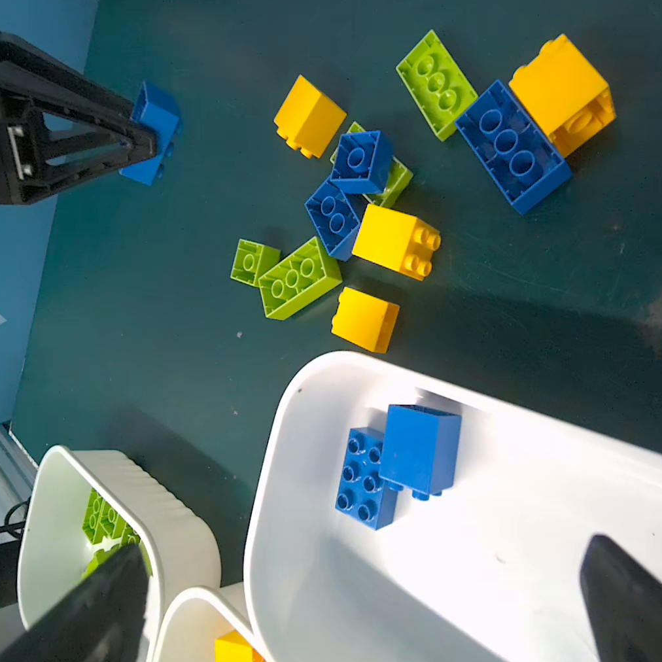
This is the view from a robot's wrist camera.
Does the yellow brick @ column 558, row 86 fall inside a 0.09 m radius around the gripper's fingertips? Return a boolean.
false

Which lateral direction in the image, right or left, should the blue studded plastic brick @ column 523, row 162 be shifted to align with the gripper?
left

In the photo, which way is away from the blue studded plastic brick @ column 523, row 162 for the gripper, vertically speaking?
down

